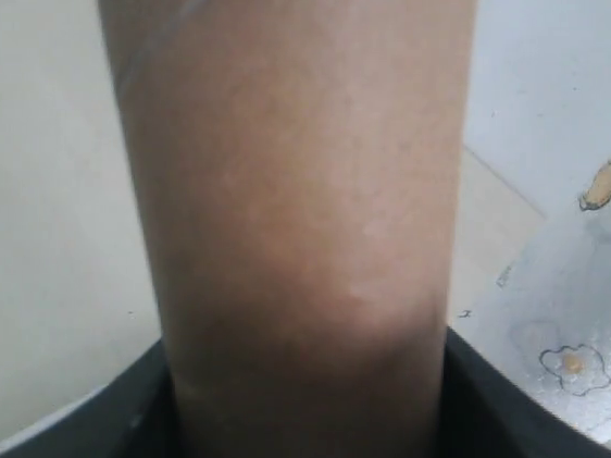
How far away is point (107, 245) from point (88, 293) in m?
0.04

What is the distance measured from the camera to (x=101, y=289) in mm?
359

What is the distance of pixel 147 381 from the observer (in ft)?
0.29

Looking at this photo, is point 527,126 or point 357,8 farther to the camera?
point 527,126

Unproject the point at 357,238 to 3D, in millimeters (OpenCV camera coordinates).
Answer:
(7, 1, 70)

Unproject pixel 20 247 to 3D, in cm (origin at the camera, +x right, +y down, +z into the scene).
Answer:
(-19.0, 1.2, 36.4)

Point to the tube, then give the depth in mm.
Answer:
(297,196), 65 mm

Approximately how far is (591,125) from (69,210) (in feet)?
1.38

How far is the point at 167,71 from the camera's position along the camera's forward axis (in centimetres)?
6.2

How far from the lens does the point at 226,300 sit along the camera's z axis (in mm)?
73

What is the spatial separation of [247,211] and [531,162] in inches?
19.42

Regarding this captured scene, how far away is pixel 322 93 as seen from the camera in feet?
0.20

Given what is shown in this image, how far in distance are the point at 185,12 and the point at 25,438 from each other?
1.009ft

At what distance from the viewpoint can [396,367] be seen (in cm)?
8.1

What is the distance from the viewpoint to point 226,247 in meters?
0.07

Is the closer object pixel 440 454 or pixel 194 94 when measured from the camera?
pixel 194 94

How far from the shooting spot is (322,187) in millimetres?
66

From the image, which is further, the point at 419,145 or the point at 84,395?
the point at 84,395
